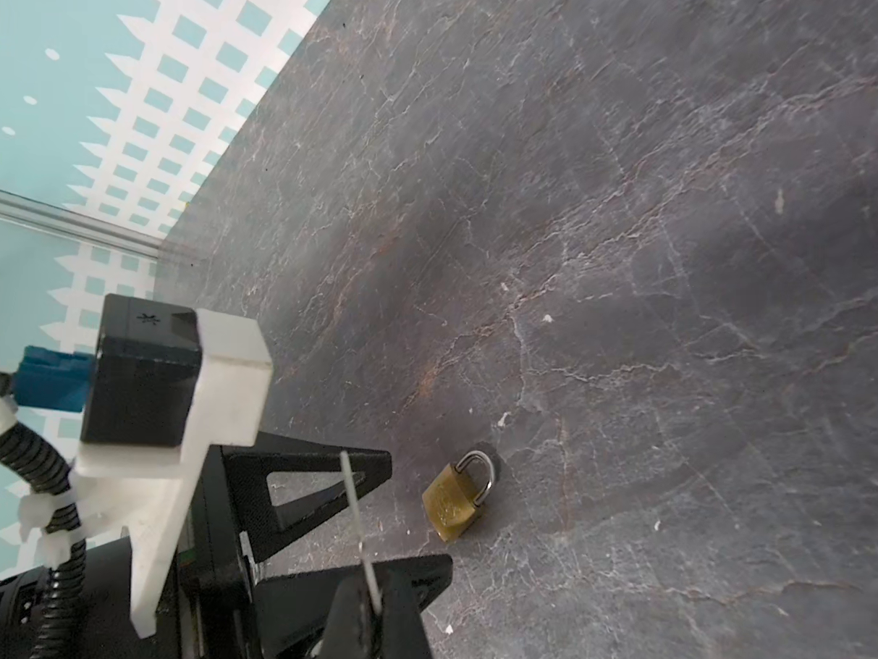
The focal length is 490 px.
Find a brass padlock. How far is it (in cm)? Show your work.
Pixel: (454, 496)
Endpoints: (431, 523), (492, 460)
Size in the image = sqrt((492 - 431)^2 + (523 - 460)^2) = 88 px
Real size: about 4.0 cm
Depth = focal length * real size / size in the image = 490 * 4.0 / 88 = 22.3 cm
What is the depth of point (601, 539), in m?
0.180
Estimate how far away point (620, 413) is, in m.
0.183
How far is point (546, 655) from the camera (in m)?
0.188
